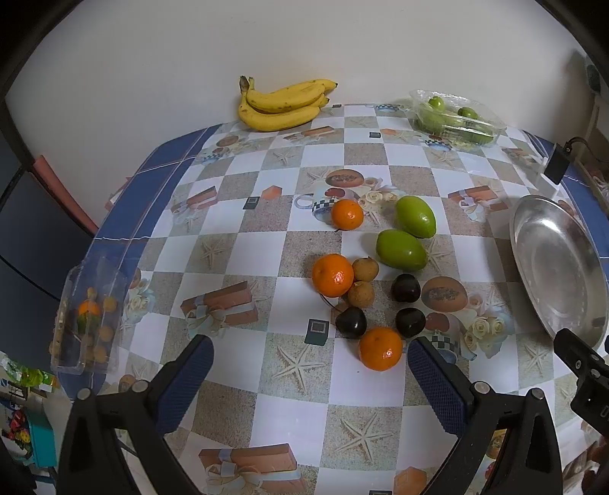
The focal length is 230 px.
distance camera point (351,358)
199 mm
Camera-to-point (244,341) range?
223 mm
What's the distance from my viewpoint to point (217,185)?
356 mm
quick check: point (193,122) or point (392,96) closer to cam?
point (392,96)
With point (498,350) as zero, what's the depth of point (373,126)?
208 mm
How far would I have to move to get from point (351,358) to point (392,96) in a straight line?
543 mm
